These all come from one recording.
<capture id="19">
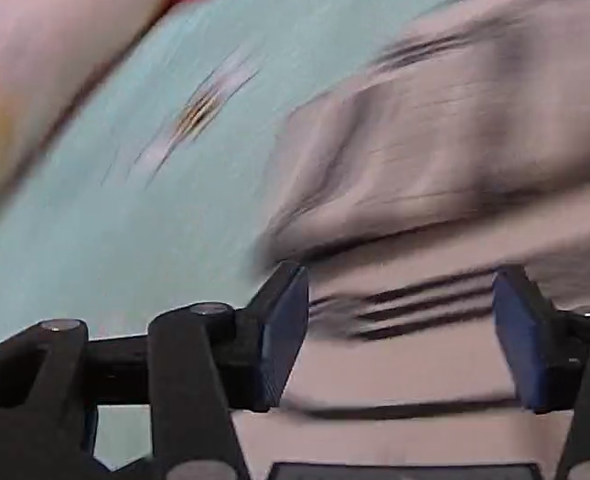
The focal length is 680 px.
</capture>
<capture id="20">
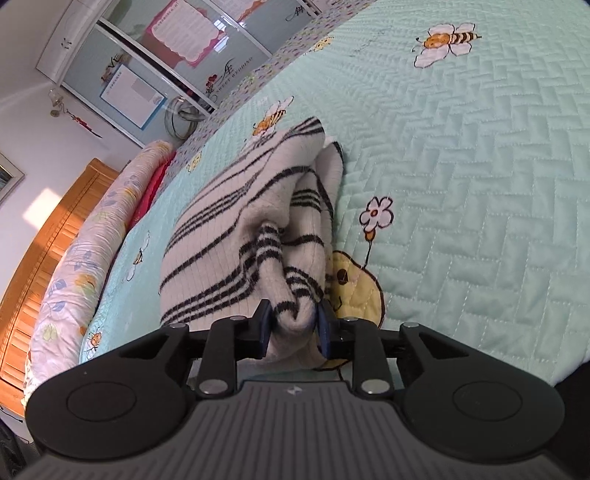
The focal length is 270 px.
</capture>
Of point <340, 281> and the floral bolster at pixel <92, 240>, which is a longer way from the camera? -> As for point <340, 281> and the floral bolster at pixel <92, 240>, the farther away is the floral bolster at pixel <92, 240>.
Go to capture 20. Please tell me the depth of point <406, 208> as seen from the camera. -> The camera is separated from point <406, 208> by 17.9 cm.
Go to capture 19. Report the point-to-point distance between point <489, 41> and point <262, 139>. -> Straight-line distance, point <489, 41> to point <262, 139>: 20.1 cm.
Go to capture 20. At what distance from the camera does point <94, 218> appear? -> From the lens, point <94, 218> is about 98.2 cm away.
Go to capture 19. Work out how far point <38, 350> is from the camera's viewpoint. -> The distance between the camera and point <38, 350> comes out to 8.7 cm.
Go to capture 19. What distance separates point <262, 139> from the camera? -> The distance from the camera to point <262, 139> is 49.1 cm.
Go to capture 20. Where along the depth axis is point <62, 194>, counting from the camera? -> The camera depth at point <62, 194> is 137.4 cm.
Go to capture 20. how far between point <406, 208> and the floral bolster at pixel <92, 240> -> The estimated distance from the floral bolster at pixel <92, 240> to point <406, 208> is 115.7 cm.
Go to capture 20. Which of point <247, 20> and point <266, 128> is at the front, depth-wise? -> In the depth comparison of point <247, 20> and point <266, 128>, the closer one is point <266, 128>.
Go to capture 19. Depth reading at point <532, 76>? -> Measured from the camera, point <532, 76> is 29.3 cm away.
